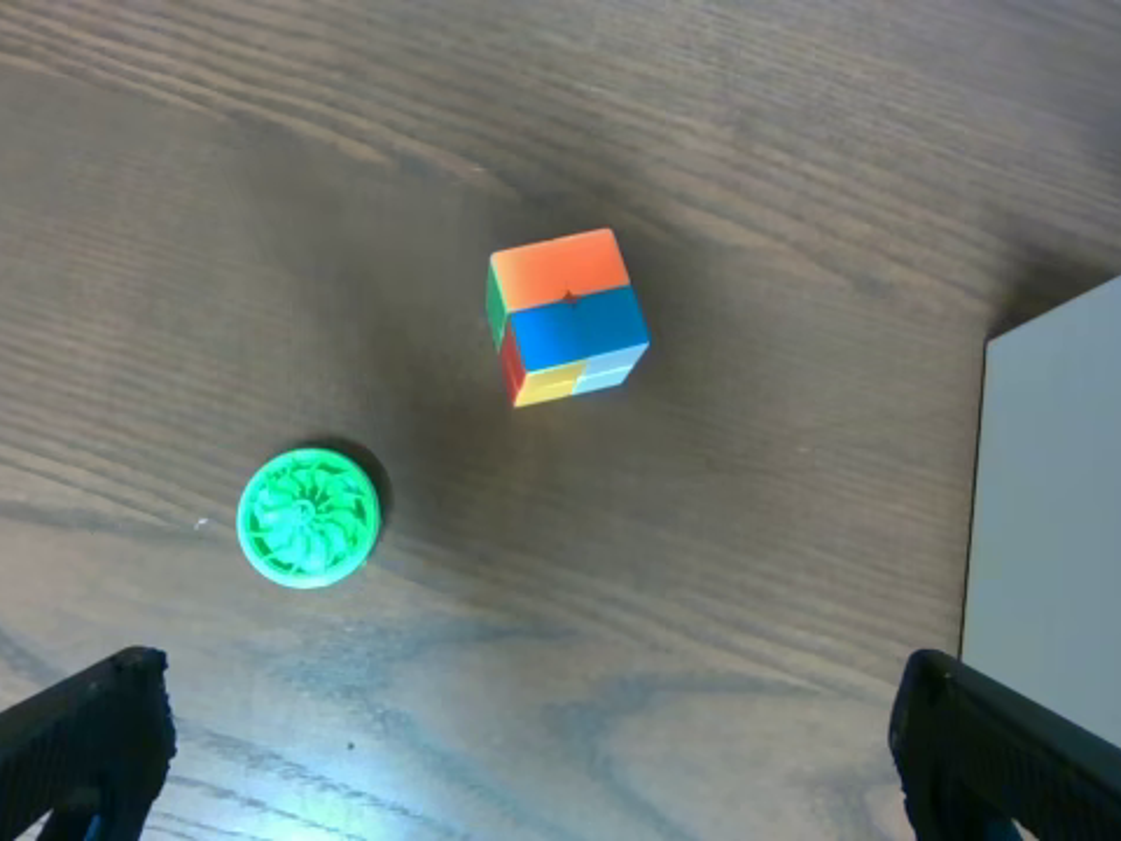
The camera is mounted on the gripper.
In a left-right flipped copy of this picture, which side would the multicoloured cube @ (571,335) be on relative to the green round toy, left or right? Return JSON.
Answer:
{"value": "left"}
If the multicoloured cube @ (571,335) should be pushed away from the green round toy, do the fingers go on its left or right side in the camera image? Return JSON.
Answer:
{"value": "left"}
